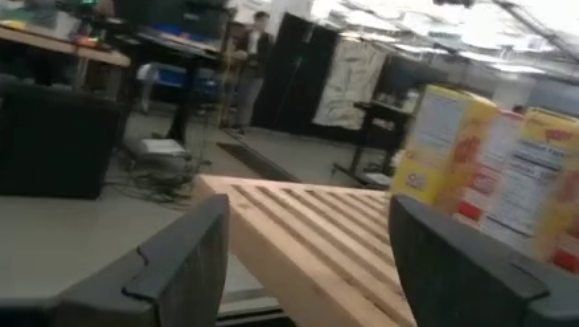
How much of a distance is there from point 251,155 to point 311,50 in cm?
189.0

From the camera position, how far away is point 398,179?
395mm

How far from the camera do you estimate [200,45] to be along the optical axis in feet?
10.289

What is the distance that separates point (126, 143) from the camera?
3.395 m

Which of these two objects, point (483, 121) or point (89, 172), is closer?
point (483, 121)

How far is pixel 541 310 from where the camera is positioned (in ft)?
0.189

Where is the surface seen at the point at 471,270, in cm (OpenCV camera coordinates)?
(2.9, 1.7, 7.2)

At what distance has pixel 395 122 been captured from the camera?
14.975ft

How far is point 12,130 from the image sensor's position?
2.205 meters

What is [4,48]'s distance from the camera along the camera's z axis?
2.822 metres

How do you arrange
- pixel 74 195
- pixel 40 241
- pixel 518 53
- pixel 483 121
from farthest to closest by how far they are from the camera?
1. pixel 518 53
2. pixel 74 195
3. pixel 40 241
4. pixel 483 121

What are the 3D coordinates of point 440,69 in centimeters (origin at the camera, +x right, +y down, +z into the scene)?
(180.8, -112.9, 513.5)

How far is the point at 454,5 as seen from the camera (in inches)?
193.77

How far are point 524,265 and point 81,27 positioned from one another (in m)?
3.082

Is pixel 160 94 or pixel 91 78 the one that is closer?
pixel 91 78

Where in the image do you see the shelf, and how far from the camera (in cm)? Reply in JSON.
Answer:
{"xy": [335, 253], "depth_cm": 26.4}

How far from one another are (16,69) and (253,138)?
8.865ft

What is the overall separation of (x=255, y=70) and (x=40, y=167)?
3.021 m
